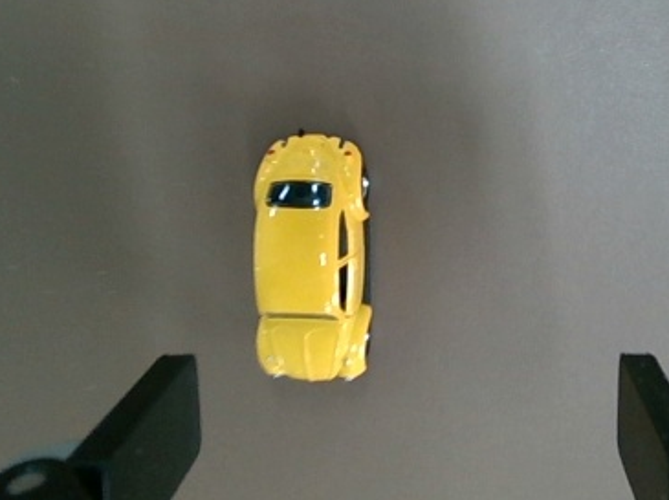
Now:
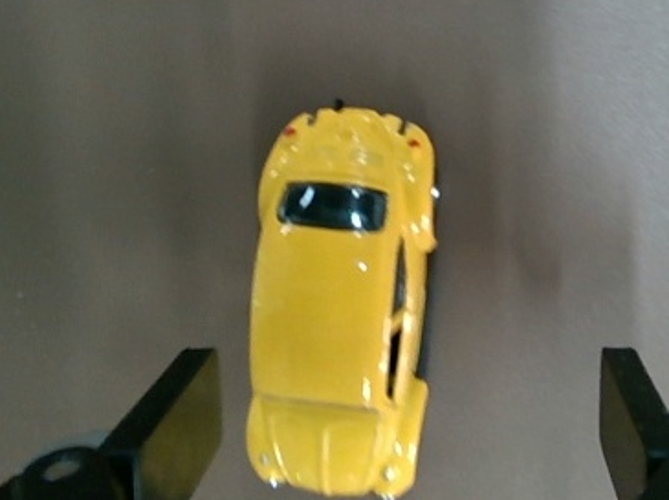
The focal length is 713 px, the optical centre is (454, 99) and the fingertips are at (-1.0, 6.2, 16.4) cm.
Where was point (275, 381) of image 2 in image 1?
[273, 305]
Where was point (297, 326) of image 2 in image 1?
[282, 270]
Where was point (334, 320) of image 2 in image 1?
[304, 264]
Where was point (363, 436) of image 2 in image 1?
[329, 338]
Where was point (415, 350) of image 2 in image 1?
[359, 281]
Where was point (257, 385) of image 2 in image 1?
[262, 310]
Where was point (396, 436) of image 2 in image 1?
[351, 338]
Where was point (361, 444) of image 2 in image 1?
[329, 344]
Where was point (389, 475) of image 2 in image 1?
[348, 363]
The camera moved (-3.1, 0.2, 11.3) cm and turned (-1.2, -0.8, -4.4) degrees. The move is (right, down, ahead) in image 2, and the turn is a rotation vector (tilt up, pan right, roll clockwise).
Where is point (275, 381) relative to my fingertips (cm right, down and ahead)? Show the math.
Match in image 1: (273, 305)
Lens distortion: small
Corrected for the turn = (273, 305) rotated by (1.2, 0.8, 4.4) degrees = (270, 274)
Shift in y = 274 - 381 = -107 px
Pixels from centre = 274 - 99 = 175 px
Depth = (focal length × move down - pixels from centre × move ahead) / shift = (713 × 0.2 - 175 × 11.3) / (-107) = (142.6 - 1977.5) / (-107) = -1834.9 / (-107) = 17.1 cm
Right of the camera = (x - centre x) × depth / focal length = (275 - 454) × 17.1 / 713 = -4.3 cm
Down from the camera = (y - centre y) × depth / focal length = (381 - 99) × 17.1 / 713 = 6.8 cm
From the fingertips = (right, down, depth) - fingertips = (-4.3, 6.8, 17.1) - (-1.0, 6.2, 16.4) = (-3.3, 0.6, 0.7) cm
Would the fingertips close on that exact spot? maybe
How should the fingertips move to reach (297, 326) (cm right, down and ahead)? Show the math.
Match in image 1: (282, 270)
Lens distortion: small
Corrected for the turn = (282, 270) rotated by (1.2, 0.8, 4.4) degrees = (281, 241)
Shift in y = 241 - 326 = -85 px
Pixels from centre = 241 - 99 = 142 px
Depth = (focal length × move down - pixels from centre × move ahead) / shift = (713 × 0.2 - 142 × 11.3) / (-85) = (142.6 - 1604.6) / (-85) = -1462 / (-85) = 17.2 cm
Right of the camera = (x - centre x) × depth / focal length = (297 - 454) × 17.2 / 713 = -3.8 cm
Down from the camera = (y - centre y) × depth / focal length = (326 - 99) × 17.2 / 713 = 5.5 cm
From the fingertips = (right, down, depth) - fingertips = (-3.8, 5.5, 17.2) - (-1.0, 6.2, 16.4) = (-2.8, -0.7, 0.8) cm
Would the fingertips close on that exact spot? maybe
